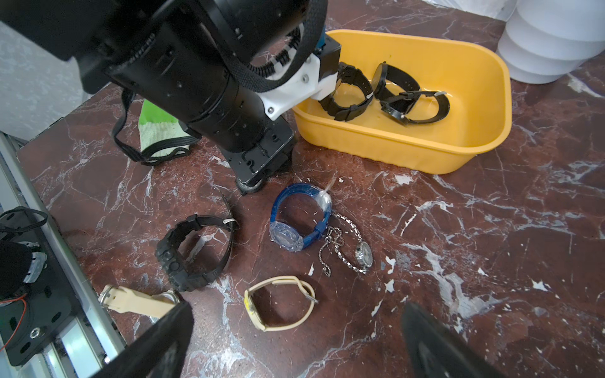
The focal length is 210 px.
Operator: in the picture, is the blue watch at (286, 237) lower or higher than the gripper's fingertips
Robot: higher
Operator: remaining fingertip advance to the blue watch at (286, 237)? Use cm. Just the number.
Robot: 11.6
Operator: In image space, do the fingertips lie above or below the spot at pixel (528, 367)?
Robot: above
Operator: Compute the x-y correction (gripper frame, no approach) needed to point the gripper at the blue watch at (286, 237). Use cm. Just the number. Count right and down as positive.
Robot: [-1.1, 5.2]
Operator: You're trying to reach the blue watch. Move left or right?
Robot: left
